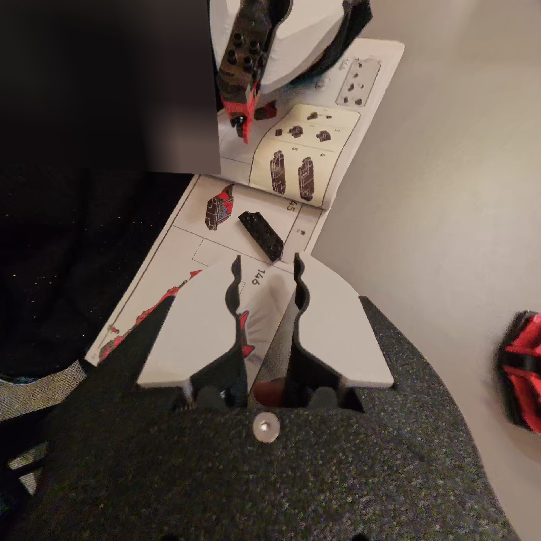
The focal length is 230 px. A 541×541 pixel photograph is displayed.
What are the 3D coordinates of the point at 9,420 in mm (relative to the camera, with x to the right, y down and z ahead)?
(-310, 178, 269)

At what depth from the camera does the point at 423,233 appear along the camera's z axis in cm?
16.2

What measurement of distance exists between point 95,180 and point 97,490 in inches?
9.57

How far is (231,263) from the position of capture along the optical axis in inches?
4.47

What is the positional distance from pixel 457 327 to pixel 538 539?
0.327ft

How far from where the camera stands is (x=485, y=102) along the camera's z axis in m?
0.185

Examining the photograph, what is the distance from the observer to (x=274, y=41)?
111 millimetres

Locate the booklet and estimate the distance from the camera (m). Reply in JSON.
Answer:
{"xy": [330, 187], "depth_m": 0.160}

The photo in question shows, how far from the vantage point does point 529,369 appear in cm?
11.8

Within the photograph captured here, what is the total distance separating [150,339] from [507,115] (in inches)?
11.31

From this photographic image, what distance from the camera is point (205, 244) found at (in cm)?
18.7

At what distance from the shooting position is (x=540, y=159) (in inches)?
6.45

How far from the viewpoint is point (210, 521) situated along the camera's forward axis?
38 mm

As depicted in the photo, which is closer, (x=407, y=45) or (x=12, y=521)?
(x=12, y=521)

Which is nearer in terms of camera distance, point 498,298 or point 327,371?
point 327,371

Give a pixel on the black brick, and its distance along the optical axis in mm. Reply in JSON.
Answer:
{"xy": [261, 235], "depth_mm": 175}

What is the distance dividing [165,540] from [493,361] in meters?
0.177

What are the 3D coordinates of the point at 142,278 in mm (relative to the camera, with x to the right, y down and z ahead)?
(-105, 7, 187)

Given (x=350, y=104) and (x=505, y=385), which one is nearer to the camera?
(x=505, y=385)
